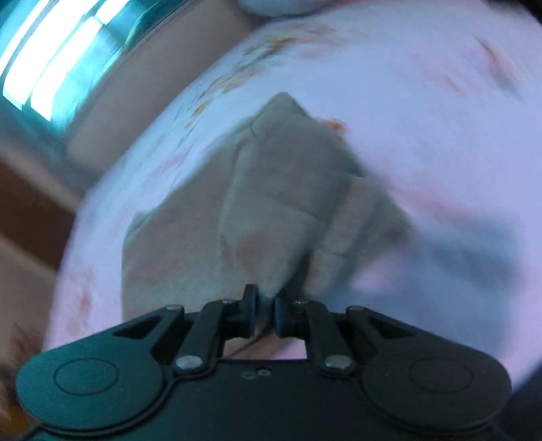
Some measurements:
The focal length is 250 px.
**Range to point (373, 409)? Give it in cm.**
It's 4.0 cm away.

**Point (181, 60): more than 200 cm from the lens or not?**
No.

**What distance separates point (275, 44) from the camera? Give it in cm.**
It's about 47.8 cm away.

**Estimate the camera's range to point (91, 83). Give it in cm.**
Estimated at 113.7 cm.

